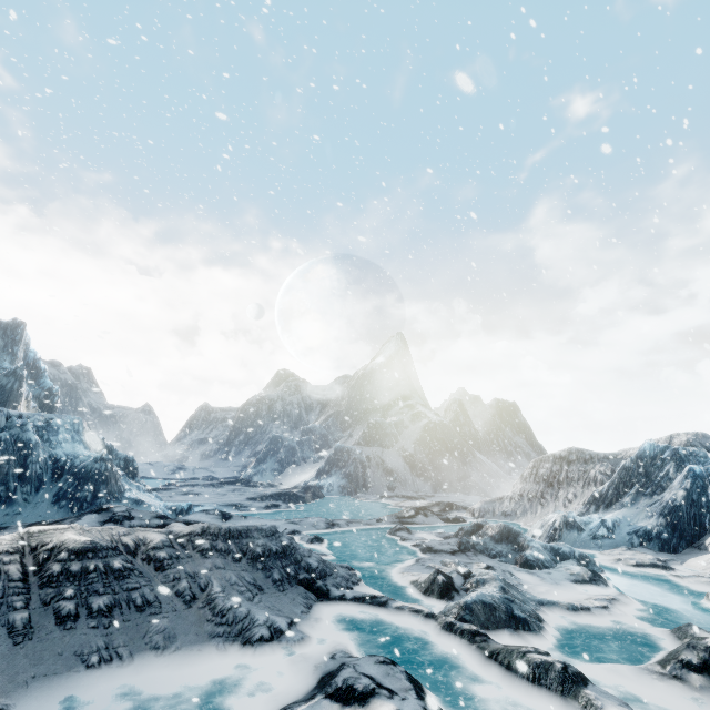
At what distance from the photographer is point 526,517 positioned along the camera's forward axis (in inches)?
950

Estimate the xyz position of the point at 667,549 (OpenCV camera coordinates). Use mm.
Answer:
(13326, 8308, 15148)

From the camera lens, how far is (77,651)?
5.60 metres

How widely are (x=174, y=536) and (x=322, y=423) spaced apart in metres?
60.1

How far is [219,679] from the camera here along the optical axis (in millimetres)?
5578

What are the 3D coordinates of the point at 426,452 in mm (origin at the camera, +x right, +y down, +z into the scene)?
(9940, 13484, 49312)

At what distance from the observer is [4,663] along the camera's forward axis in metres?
5.10

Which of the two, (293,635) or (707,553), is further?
(707,553)

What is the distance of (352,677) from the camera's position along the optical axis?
15.7 feet

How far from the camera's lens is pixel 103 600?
654 cm

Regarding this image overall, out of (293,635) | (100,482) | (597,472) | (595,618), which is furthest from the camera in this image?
(597,472)

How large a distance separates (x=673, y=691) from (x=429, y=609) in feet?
14.7

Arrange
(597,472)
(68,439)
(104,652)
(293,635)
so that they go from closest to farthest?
(104,652), (293,635), (68,439), (597,472)

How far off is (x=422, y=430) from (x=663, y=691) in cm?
4830

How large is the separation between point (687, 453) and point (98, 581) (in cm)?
2632

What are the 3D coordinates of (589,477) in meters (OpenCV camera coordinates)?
(15.81, 8.26, 23.92)

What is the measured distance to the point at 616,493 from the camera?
19641 mm

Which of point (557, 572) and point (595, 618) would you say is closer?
point (595, 618)

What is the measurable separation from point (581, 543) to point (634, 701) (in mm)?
12713

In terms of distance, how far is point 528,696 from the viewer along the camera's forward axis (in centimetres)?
532

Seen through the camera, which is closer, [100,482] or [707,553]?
[707,553]

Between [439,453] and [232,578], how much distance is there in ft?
145

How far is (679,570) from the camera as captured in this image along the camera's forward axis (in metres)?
12.7
